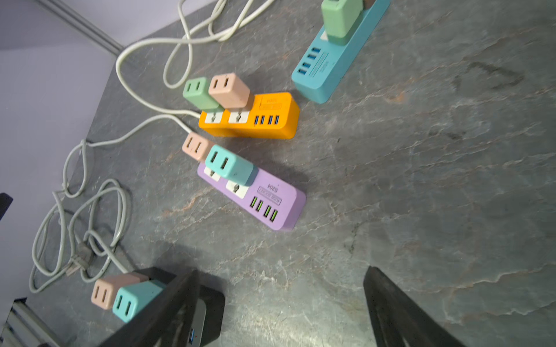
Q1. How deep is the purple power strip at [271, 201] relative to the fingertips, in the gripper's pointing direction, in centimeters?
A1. ~11.9 cm

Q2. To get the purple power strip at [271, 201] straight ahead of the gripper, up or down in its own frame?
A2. down

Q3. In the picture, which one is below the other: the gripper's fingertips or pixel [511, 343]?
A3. pixel [511, 343]

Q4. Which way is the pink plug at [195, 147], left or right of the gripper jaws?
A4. left

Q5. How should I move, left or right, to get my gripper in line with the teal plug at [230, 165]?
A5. left

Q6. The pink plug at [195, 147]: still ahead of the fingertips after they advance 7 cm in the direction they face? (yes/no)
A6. yes

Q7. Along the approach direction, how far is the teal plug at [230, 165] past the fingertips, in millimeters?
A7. ~119 mm

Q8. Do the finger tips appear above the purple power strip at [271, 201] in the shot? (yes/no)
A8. no

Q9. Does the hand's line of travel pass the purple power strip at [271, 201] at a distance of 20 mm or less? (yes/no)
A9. no

